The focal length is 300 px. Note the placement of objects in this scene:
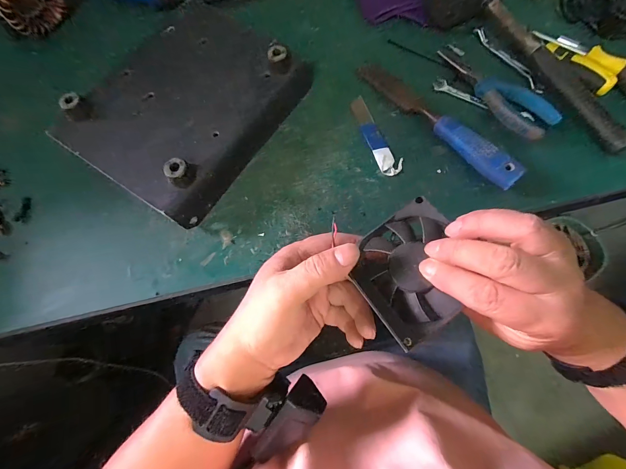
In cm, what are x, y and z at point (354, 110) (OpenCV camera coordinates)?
(5.0, -14.9, 35.5)

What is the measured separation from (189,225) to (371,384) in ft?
0.804

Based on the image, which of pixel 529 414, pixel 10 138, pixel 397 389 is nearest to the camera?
pixel 397 389

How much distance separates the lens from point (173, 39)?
13.53 inches

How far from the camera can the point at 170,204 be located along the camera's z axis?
28.3 centimetres

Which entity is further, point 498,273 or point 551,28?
point 551,28

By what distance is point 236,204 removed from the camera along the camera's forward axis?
33.0 cm

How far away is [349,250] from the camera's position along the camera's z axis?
18.9 cm

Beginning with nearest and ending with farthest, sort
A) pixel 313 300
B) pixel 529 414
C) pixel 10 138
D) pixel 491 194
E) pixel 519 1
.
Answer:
pixel 313 300, pixel 491 194, pixel 10 138, pixel 519 1, pixel 529 414

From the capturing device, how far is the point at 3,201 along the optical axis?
34.5 cm

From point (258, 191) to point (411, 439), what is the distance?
27.1cm

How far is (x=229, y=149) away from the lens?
325 millimetres

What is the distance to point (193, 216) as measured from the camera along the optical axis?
1.027 feet

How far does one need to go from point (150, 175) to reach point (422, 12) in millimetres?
395

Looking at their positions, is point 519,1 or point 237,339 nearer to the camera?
point 237,339

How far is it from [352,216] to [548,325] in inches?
7.68

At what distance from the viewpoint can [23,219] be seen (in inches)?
13.41

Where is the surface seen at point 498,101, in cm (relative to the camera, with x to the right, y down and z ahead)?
(20.9, -15.1, 32.9)

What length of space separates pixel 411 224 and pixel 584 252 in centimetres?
128.8

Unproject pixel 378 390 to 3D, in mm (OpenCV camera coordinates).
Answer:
(65, 154, 287)

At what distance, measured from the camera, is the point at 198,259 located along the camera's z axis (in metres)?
0.315

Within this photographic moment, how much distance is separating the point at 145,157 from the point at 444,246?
11.20 inches
